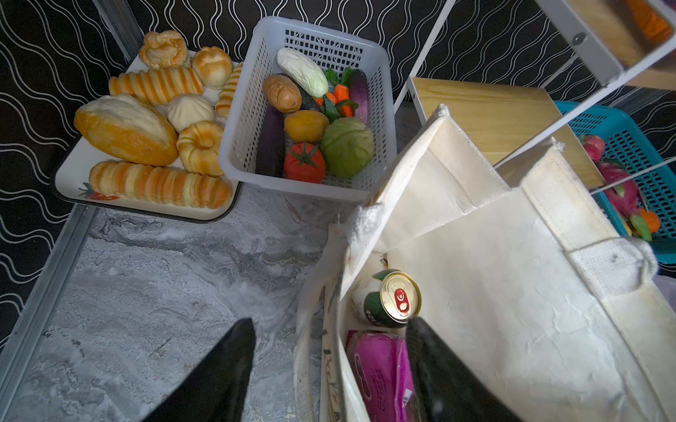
Please tell me how long the small can near [386, 295] is. Answer in a sentence.
The estimate for the length of the small can near [386, 295] is 3.5 in.

depth check: the bread tray near [83, 155] vs the small can near [386, 295], which is farther
Answer in a sentence.
Of the bread tray near [83, 155] and the small can near [386, 295], the camera is farther from the bread tray.

What is the true 3D distance from the small can near [386, 295] to the magenta pouch near [376, 349]? Answer in a sentence.
The vector from the small can near [386, 295] to the magenta pouch near [376, 349] has a length of 2.6 in.

